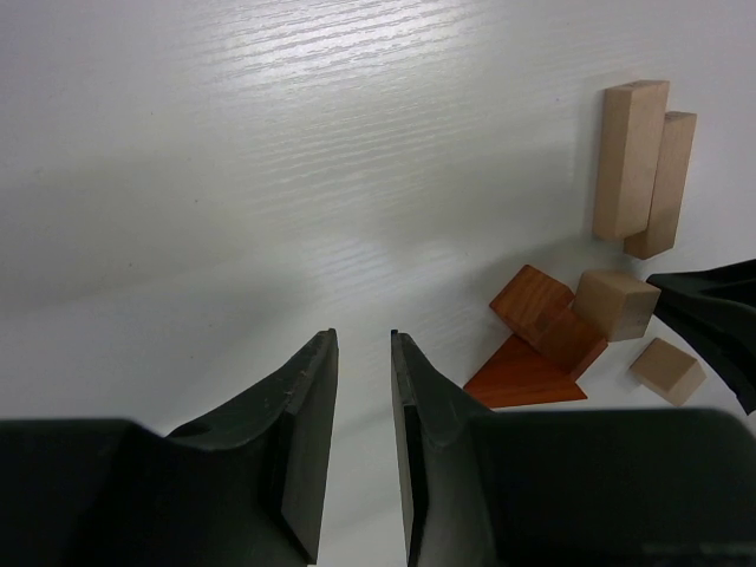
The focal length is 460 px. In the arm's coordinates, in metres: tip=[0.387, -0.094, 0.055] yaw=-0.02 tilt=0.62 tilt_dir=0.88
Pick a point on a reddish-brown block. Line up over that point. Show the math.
Reddish-brown block: at (534, 300)
Where the gripper would land: (316, 286)
Gap right in the image ≈ 0.103 m
Gap up in the image ≈ -0.020 m
Image right, in the arm's axes = (cos(yaw), sin(yaw)) = (cos(-0.02), sin(-0.02)) = (1.000, -0.020)
Image up, in the arm's axes = (-sin(yaw), cos(yaw)) = (0.020, 1.000)
Move = gap right × image right + gap up × image up = 0.103 × (1.000, -0.020) + (-0.020) × (0.020, 1.000) = (0.103, -0.022) m
New position = tip + move = (0.387, -0.094) + (0.103, -0.022) = (0.490, -0.116) m
Distance to move = √(0.103² + (-0.022)²) = 0.105 m
Lined up already (within 0.02 m)? 0.105 ≥ 0.02, so no
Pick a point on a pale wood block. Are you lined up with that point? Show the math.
Pale wood block: at (633, 105)
Where the gripper would land: (316, 286)
Gap right in the image ≈ 0.150 m
Gap up in the image ≈ 0.068 m
Image right, in the arm's axes = (cos(yaw), sin(yaw)) = (cos(-0.02), sin(-0.02)) = (1.000, -0.020)
Image up, in the arm's axes = (-sin(yaw), cos(yaw)) = (0.020, 1.000)
Move = gap right × image right + gap up × image up = 0.150 × (1.000, -0.020) + 0.068 × (0.020, 1.000) = (0.151, 0.065) m
New position = tip + move = (0.387, -0.094) + (0.151, 0.065) = (0.538, -0.029) m
Distance to move = √(0.151² + 0.065²) = 0.164 m
Lined up (within 0.02 m)? 0.164 ≥ 0.02, so no
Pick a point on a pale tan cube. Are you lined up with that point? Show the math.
Pale tan cube: at (616, 301)
Where the gripper would land: (316, 286)
Gap right in the image ≈ 0.156 m
Gap up in the image ≈ -0.029 m
Image right, in the arm's axes = (cos(yaw), sin(yaw)) = (cos(-0.02), sin(-0.02)) = (1.000, -0.020)
Image up, in the arm's axes = (-sin(yaw), cos(yaw)) = (0.020, 1.000)
Move = gap right × image right + gap up × image up = 0.156 × (1.000, -0.020) + (-0.029) × (0.020, 1.000) = (0.155, -0.032) m
New position = tip + move = (0.387, -0.094) + (0.155, -0.032) = (0.542, -0.126) m
Distance to move = √(0.155² + (-0.032)²) = 0.158 m
Lined up (within 0.02 m)? 0.158 ≥ 0.02, so no
